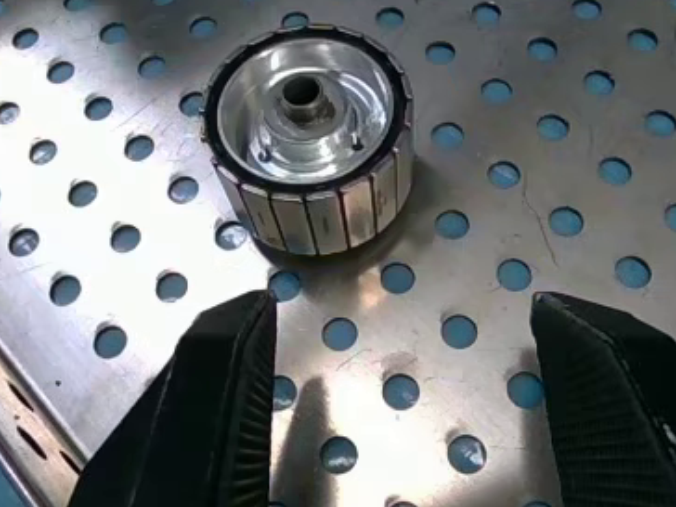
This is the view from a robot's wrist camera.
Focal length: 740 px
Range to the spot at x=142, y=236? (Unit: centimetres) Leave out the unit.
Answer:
13.7
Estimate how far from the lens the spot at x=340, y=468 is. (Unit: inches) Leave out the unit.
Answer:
4.6
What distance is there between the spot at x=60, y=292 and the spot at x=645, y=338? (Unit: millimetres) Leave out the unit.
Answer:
100
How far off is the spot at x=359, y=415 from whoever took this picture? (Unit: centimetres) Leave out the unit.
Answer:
11.9
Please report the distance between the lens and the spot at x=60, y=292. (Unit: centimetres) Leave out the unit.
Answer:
13.4
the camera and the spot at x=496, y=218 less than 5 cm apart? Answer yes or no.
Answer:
no
